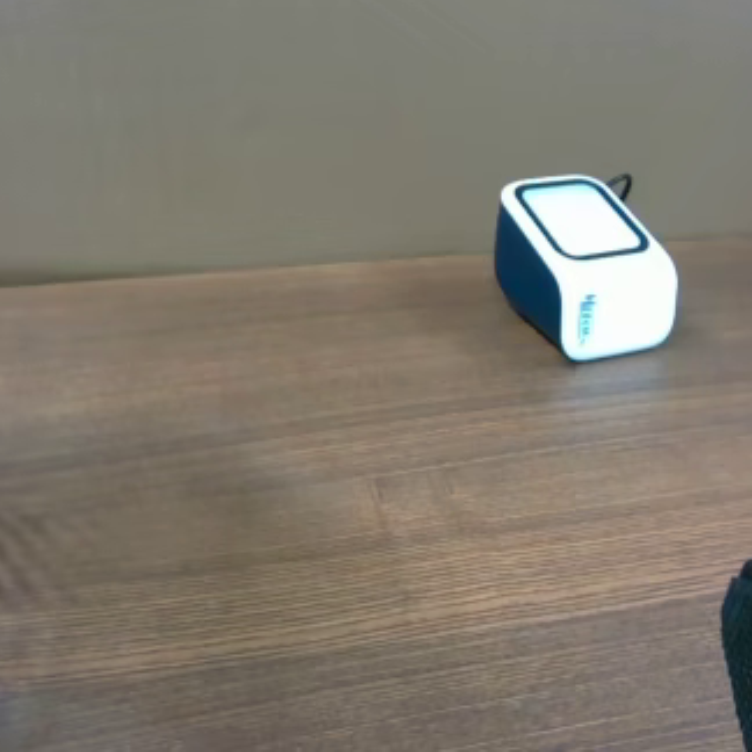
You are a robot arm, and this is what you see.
In the gripper's forward direction, the gap from the tips to the white barcode scanner at x=588, y=275 measures 37.4 centimetres.
The arm's lateral step to align the jaws with the white barcode scanner at x=588, y=275 is 14.8 centimetres right.
